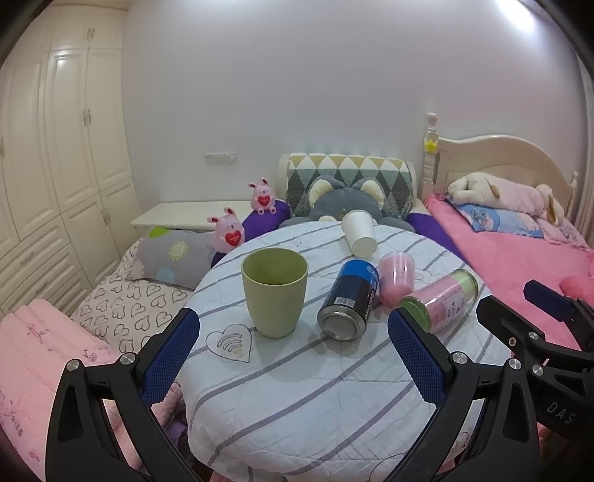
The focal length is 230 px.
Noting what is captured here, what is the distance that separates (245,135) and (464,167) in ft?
4.458

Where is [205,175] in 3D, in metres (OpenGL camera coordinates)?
(-0.610, 0.478, -1.472)

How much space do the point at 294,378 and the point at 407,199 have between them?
1072 mm

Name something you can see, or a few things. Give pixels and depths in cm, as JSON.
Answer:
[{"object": "round striped table", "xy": [316, 389], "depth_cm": 21.6}, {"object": "blue can", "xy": [348, 301], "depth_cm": 26.2}, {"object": "pink plastic cup", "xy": [397, 278], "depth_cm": 30.3}, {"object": "pink jar", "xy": [440, 301], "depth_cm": 24.0}, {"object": "grey cat plush", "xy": [345, 200], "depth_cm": 99.9}, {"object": "green cup", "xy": [274, 290], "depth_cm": 23.5}]

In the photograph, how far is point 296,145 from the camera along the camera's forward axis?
125.0 cm

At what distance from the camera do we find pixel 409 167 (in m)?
1.083

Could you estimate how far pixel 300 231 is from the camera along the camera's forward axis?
55.0 centimetres

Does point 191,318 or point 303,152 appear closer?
point 191,318

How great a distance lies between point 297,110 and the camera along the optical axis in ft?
3.727

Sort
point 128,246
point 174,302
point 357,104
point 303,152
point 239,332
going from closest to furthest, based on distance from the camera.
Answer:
point 239,332
point 174,302
point 357,104
point 303,152
point 128,246

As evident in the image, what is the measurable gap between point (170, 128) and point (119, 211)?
0.822 meters

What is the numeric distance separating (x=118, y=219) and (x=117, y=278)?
2.433ft

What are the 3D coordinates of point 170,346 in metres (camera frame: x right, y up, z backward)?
(-0.050, -0.042, -0.078)

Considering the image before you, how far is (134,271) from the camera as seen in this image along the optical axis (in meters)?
1.060

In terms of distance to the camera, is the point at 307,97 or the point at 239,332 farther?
the point at 307,97

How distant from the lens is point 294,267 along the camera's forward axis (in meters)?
0.289

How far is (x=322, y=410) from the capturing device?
7.54 inches

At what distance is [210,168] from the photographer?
143.7cm
